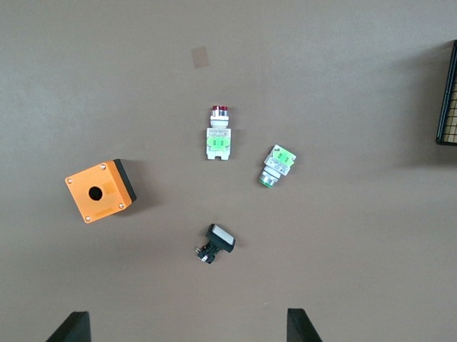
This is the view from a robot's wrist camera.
With the gripper as reference, the button at (218, 137) sits to the right.
To face the button at (218, 137) head-on, the arm should shift in its camera frame up.
The forward offset of the button at (218, 137) from the gripper's fingertips along the gripper's axis is 0.362 m.
